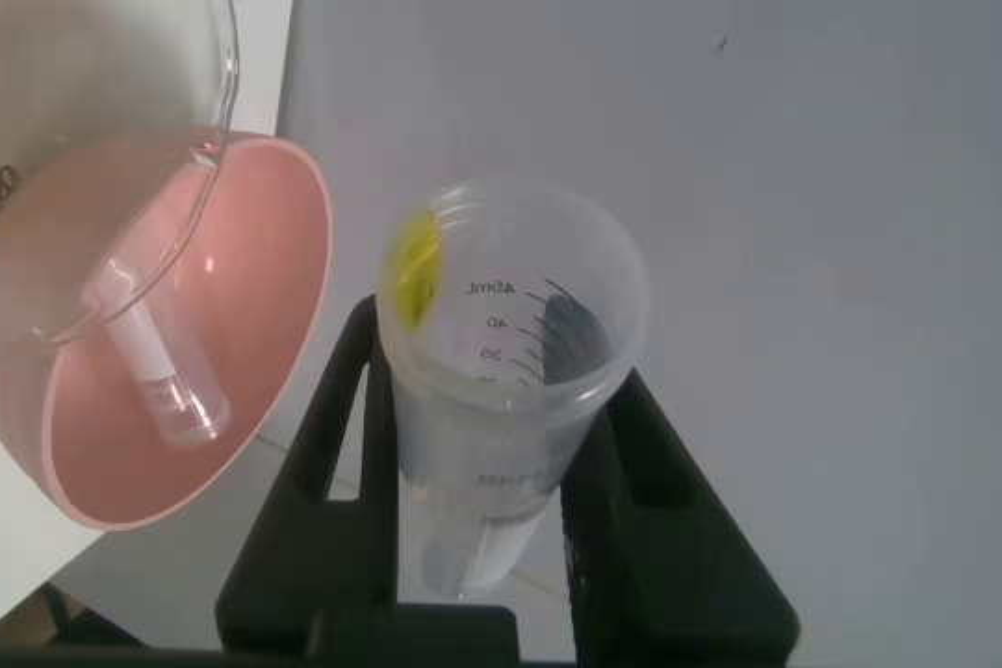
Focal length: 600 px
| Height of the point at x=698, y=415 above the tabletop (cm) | 26 |
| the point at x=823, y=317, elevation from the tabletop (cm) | 28 |
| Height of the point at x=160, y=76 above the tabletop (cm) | 0 |
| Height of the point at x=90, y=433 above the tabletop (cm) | 4 |
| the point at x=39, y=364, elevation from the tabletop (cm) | 7 |
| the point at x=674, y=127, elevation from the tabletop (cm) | 19 |
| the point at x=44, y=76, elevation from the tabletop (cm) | 0 |
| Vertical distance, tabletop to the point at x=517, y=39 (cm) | 11 |
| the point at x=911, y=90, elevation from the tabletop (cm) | 26 |
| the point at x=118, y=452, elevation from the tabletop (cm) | 5 |
